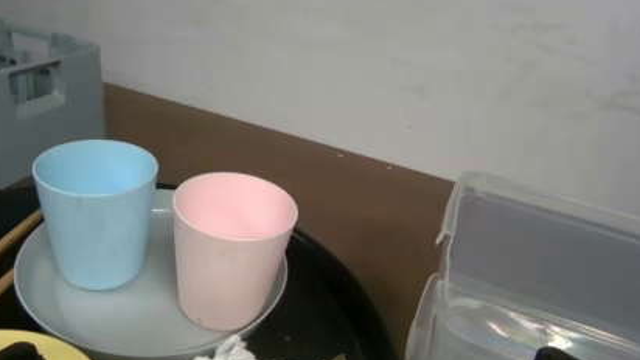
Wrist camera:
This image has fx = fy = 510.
How far into the scene is the point at 560,339, counting from the camera? Reply in plain English.
Answer: About 0.391 m from the camera.
The point at 455,95 and the point at 311,276: which of them is farther from the lens? Reply in plain English.
Answer: I'd go with the point at 455,95.
I'd like to know which is nearer the camera: the point at 309,263 or the point at 235,334. Reply in plain English.
Answer: Looks like the point at 235,334.
is the point at 637,69 nearer to camera compared to the point at 309,112
Answer: yep
Please compute the straight-line distance between the point at 311,276 and the point at 560,339. Reply in plain English.
Answer: Straight line: 0.193 m.
how far apart the point at 637,69 and the point at 235,334
Reply in plain English.
Answer: I'd say 0.475 m.
Judging from the image, how far is the point at 309,263 from the point at 309,112? Reply in plain English.
Answer: approx 0.291 m
